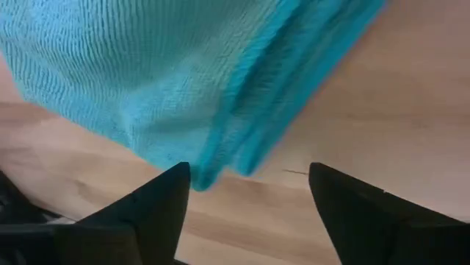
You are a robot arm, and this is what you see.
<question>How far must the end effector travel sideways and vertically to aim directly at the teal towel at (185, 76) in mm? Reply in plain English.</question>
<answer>Lining up the fingers on the teal towel means moving them 31 mm left and 42 mm up.</answer>
